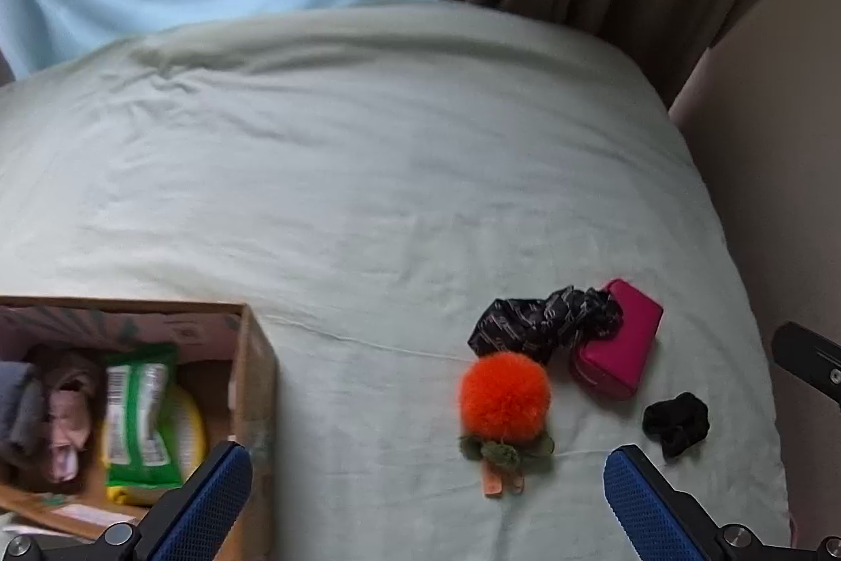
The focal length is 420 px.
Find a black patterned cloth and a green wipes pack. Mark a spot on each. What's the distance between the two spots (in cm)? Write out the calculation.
Black patterned cloth: pixel (533, 326), depth ≈ 33.4 cm
Green wipes pack: pixel (141, 443), depth ≈ 24.5 cm
Difference across the image ≈ 30.9 cm
Depth difference = 33.4 - 24.5 = 8.9 cm
Total distance = √(difference across the image² + depth difference²) = √(30.9² + 8.9²) = 32.2 cm
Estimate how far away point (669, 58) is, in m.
0.62
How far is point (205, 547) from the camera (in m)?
0.08
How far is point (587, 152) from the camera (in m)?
0.48
